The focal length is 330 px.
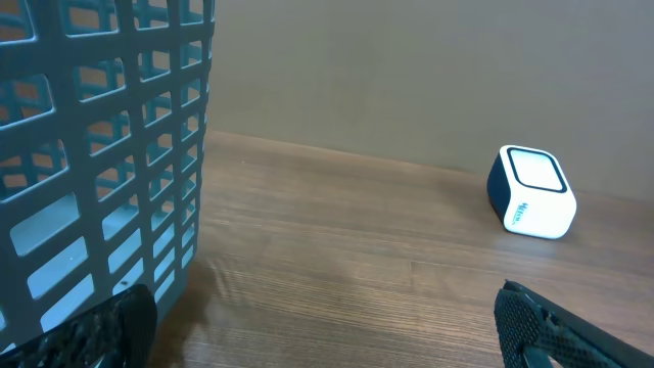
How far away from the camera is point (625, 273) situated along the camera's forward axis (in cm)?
41.9

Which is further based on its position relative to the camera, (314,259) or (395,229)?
(395,229)

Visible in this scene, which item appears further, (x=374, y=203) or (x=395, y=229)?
(x=374, y=203)

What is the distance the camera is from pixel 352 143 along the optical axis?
0.622 meters

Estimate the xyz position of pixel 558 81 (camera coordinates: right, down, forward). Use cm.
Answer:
(37.2, -16.8, 53.1)

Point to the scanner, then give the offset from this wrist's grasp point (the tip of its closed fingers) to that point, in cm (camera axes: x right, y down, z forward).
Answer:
[531, 192], offset (27.5, -2.3, 34.9)

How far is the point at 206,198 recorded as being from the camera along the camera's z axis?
1.446 ft

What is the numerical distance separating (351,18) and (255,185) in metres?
0.298

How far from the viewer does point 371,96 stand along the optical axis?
57.5cm

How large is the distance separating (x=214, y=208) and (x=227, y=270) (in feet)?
0.377

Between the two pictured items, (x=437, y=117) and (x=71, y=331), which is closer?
(x=71, y=331)

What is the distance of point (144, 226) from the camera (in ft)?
0.649

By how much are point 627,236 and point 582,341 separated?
1.950 feet

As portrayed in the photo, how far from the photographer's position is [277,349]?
268mm

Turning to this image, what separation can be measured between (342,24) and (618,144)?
0.519m

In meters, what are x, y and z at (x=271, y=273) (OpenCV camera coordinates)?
(-0.059, 0.091, 0.340)

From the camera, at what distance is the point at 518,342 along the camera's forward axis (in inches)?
3.21

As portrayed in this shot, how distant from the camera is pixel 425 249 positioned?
0.409 metres
